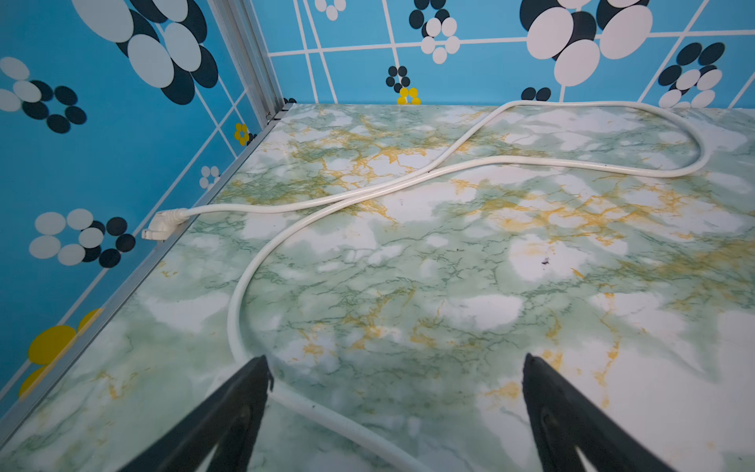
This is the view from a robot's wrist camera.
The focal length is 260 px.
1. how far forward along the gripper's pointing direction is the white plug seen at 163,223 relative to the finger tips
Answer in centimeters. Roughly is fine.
18 cm
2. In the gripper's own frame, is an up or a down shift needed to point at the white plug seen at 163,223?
down
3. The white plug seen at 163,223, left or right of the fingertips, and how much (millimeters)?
left by 238 mm
